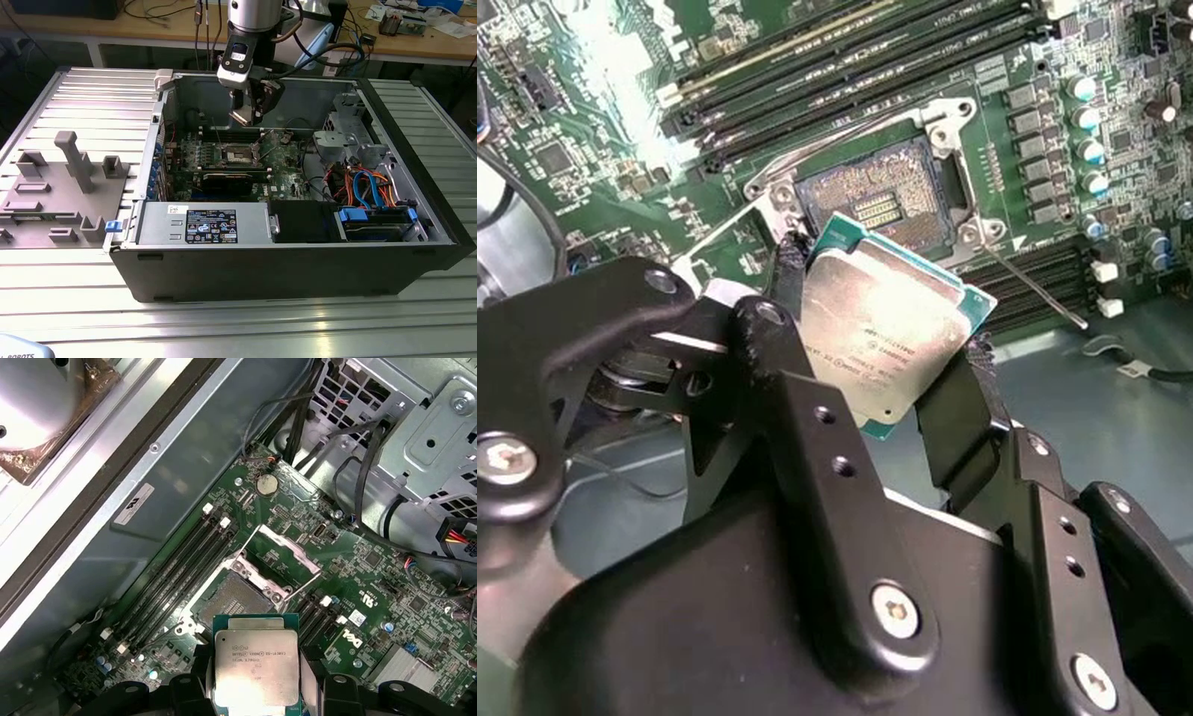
When pixel x=142, y=675 and pixel x=212, y=422 are compared by camera distance, the farther is pixel x=142, y=675.
The camera depth at the cpu cover seen at x=296, y=552 is 11.1 inches.
A string stretched from the cpu cover seen at x=296, y=552 to pixel x=195, y=680 would measure 7.6 inches.
Measured from the camera, pixel x=367, y=621 is 10.9 inches away.
Relative to the camera, pixel x=195, y=680 sits at a depth of 4.2 inches.
The segment joining pixel x=212, y=422 and pixel x=428, y=590 has a length of 9.7 inches.
Pixel x=319, y=571 has a depth from the camera of 10.9 inches.
